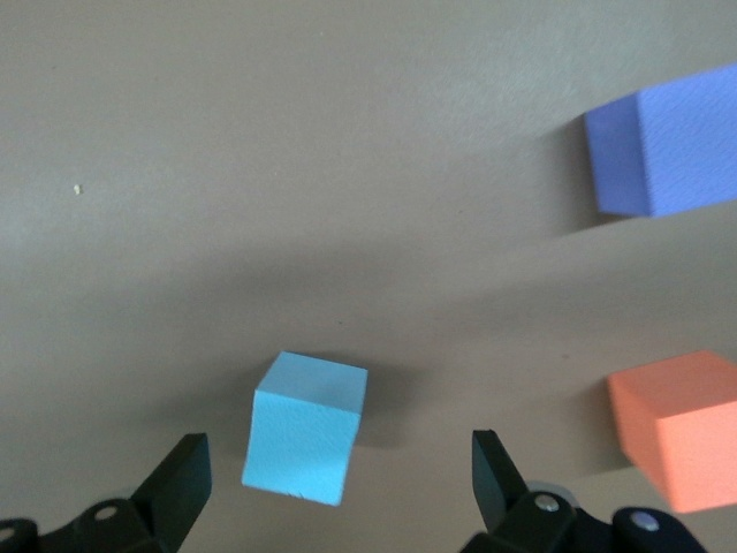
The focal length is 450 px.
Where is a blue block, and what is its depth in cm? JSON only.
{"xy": [308, 402], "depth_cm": 22.8}
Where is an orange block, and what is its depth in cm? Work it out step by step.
Location: (674, 406)
Endpoints: (669, 359), (699, 510)
Apparent size = sqrt((699 - 669)^2 + (510 - 359)^2) = 154 px
Real size: about 8.4 cm
Depth = focal length * real size / apparent size = 450 * 8.4 / 154 = 24.5 cm
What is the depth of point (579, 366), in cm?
28.7
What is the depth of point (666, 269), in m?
0.270
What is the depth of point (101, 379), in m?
0.305
